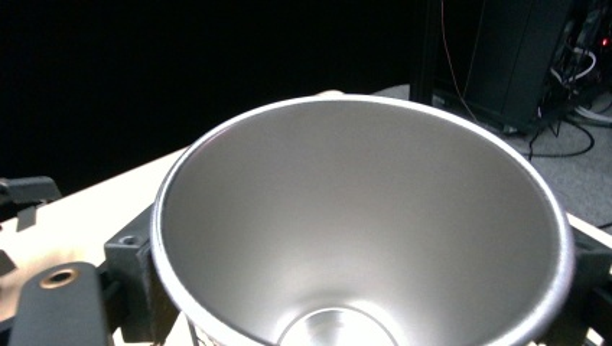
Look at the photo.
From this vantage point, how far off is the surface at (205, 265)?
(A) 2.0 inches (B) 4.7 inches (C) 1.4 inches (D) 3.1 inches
D
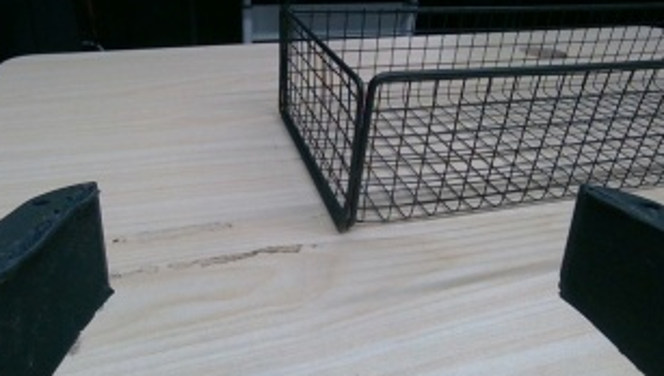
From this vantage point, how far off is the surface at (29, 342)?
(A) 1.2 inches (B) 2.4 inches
B
